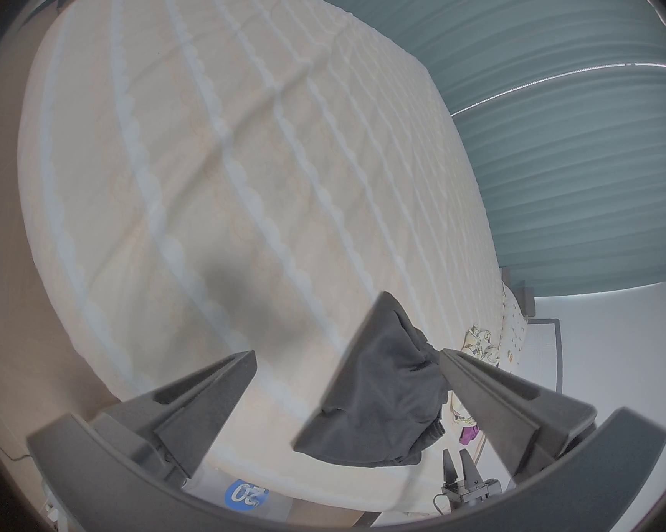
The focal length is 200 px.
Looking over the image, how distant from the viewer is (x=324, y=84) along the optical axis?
21.8 centimetres

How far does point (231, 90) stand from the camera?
140 millimetres

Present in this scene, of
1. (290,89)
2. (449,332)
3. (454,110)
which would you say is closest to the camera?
(290,89)

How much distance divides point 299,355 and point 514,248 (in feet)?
6.129

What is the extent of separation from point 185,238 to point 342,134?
0.222m

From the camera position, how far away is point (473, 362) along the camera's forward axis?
0.065m

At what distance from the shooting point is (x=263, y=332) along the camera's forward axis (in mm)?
154

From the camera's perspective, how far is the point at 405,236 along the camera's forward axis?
0.993 ft

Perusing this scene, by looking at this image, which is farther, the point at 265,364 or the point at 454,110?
the point at 454,110

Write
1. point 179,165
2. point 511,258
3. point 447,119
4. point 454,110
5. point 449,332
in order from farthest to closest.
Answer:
point 511,258 > point 454,110 > point 447,119 > point 449,332 > point 179,165

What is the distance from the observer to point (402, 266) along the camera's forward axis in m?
0.291

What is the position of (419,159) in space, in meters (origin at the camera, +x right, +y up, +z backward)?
(0.190, 0.235, -0.382)

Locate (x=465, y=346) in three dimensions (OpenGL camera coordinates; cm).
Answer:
(35.6, -22.4, -45.5)

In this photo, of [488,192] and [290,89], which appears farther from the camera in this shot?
[488,192]

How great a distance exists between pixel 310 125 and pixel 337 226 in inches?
4.91

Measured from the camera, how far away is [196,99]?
0.120 m

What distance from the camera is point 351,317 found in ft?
0.707

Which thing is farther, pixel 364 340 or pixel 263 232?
pixel 364 340

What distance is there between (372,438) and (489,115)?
5.450ft

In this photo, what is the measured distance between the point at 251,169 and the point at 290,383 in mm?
190

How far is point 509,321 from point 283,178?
1.447m

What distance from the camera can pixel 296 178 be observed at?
18.5 cm

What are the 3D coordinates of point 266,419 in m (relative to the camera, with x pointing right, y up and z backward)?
(-0.058, -0.132, -0.143)
